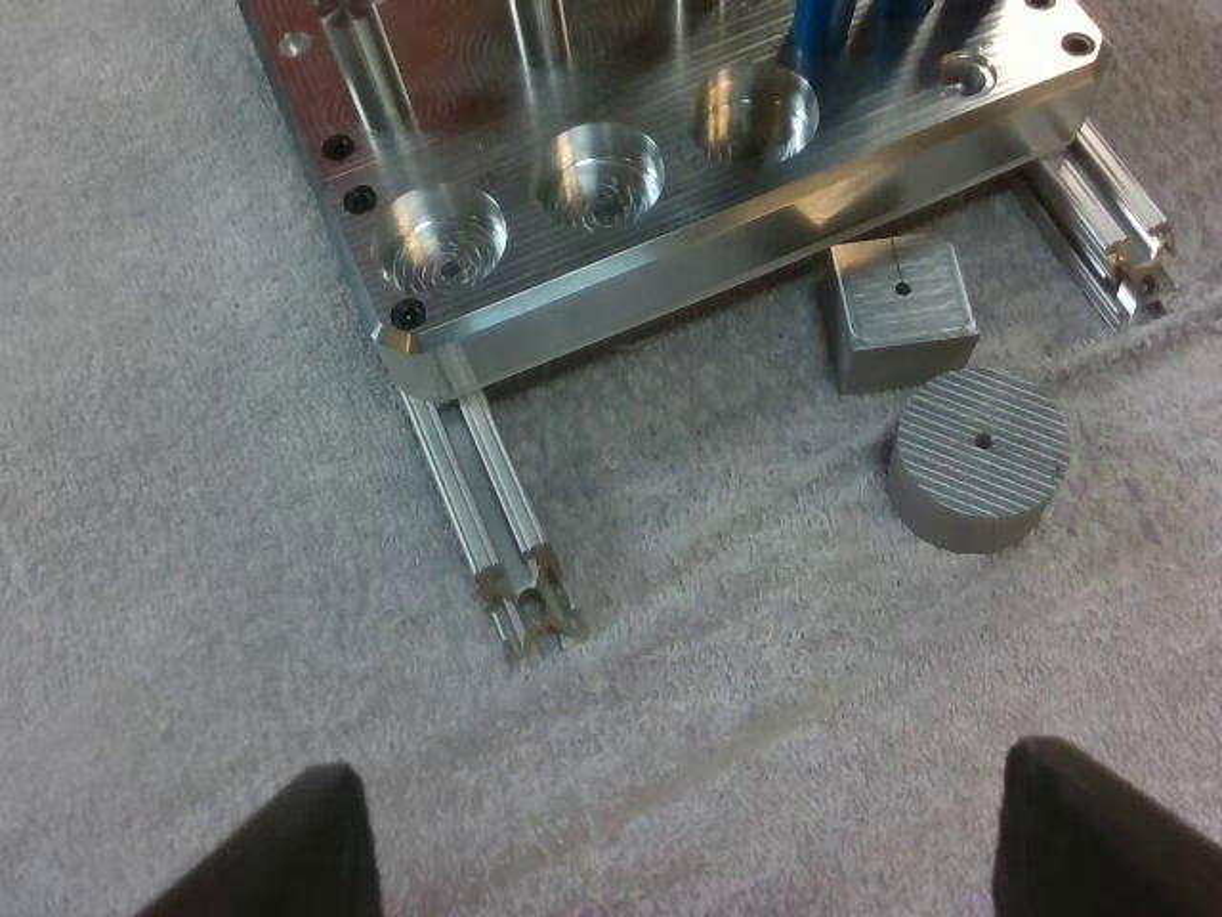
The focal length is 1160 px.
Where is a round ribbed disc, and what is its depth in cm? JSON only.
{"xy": [982, 440], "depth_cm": 34.4}
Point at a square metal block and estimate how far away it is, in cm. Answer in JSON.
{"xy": [902, 323], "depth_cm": 35.9}
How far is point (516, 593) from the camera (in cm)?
34.4
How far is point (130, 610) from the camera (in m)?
0.368
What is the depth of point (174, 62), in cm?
46.5
